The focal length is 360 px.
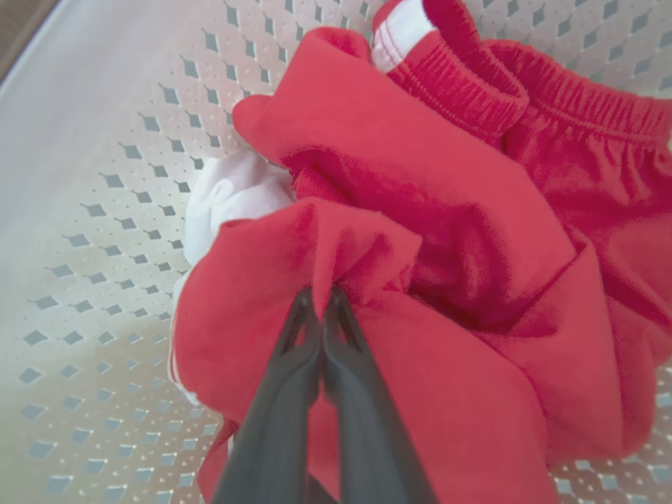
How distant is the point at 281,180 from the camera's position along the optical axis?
162mm

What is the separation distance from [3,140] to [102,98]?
0.03m

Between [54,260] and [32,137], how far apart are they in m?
0.04

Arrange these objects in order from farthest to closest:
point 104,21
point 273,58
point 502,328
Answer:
point 273,58 > point 502,328 > point 104,21

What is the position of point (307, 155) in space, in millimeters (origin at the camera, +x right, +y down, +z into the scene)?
(-10, -34, 127)

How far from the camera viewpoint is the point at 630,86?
0.15 meters

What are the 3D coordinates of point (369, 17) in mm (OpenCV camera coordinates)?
(15, -108, 164)

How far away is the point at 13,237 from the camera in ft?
0.34

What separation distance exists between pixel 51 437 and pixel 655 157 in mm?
238

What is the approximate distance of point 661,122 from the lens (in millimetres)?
133

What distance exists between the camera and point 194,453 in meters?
0.16

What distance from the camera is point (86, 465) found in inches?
4.74

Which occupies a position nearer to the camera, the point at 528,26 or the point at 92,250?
the point at 92,250

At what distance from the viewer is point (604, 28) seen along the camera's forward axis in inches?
5.62

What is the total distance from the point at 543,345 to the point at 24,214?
0.16m

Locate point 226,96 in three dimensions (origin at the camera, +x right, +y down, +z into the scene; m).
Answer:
(-0.045, -0.064, 0.146)

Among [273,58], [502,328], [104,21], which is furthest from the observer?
[273,58]

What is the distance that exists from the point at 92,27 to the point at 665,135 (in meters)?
0.20

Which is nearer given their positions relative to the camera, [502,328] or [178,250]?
[502,328]

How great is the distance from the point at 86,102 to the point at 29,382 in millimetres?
94

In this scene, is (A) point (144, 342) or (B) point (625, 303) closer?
(B) point (625, 303)

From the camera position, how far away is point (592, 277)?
115mm

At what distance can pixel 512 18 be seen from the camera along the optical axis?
0.16 m
